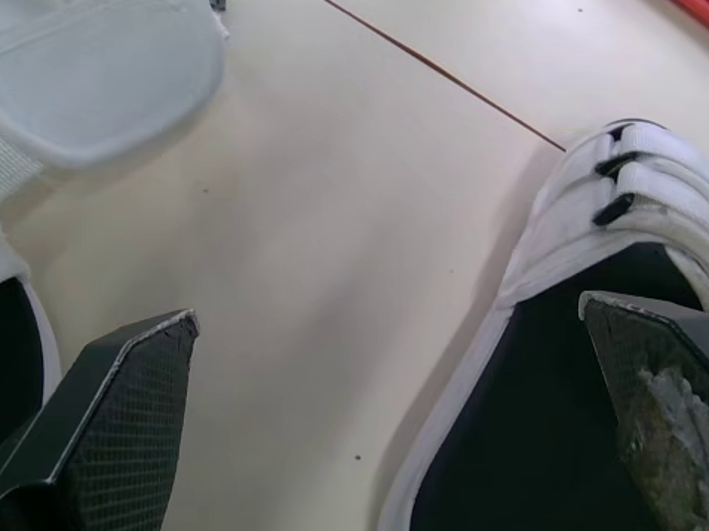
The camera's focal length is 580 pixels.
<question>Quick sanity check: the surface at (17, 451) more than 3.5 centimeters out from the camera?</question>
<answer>yep</answer>
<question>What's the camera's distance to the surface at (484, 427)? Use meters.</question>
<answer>approximately 0.180 meters</answer>
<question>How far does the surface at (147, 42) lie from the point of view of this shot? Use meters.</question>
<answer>approximately 0.175 meters</answer>
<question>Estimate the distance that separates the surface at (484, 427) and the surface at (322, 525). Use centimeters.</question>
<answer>approximately 5.9 centimeters</answer>
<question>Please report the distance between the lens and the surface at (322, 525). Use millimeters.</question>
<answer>approximately 178 millimeters</answer>
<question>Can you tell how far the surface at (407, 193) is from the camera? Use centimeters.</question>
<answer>approximately 24.5 centimeters</answer>
